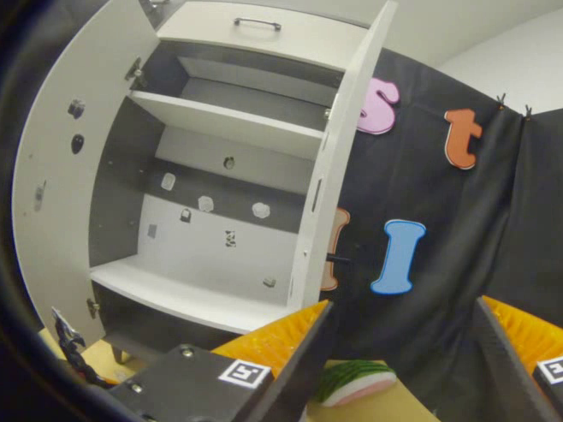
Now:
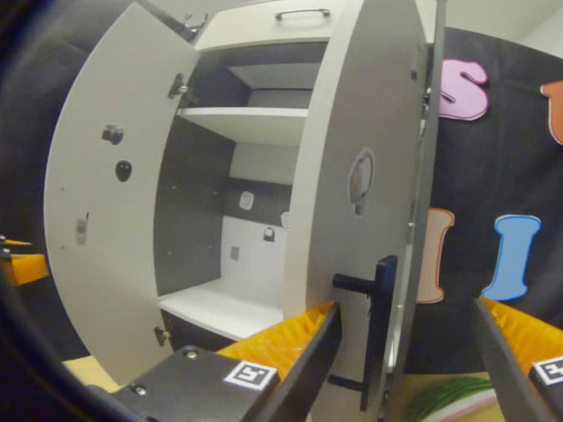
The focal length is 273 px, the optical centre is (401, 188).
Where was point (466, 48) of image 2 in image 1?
[388, 69]
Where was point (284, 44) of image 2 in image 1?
[236, 49]
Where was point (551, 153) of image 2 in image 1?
[442, 171]
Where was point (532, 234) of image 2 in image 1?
[417, 238]
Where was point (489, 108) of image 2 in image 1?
[395, 125]
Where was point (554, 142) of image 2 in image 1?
[447, 162]
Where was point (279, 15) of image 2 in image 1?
[238, 20]
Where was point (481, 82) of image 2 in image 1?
[393, 102]
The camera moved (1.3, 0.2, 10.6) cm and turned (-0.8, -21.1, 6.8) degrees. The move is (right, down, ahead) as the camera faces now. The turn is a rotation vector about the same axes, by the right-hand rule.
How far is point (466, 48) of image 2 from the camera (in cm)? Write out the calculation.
Match in image 1: (388, 69)
Lens distortion: too large to triangulate
Estimated depth ≈ 82.5 cm
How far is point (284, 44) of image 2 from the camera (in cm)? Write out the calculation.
Match in image 1: (236, 49)
Lens distortion: too large to triangulate
Estimated depth ≈ 41.8 cm
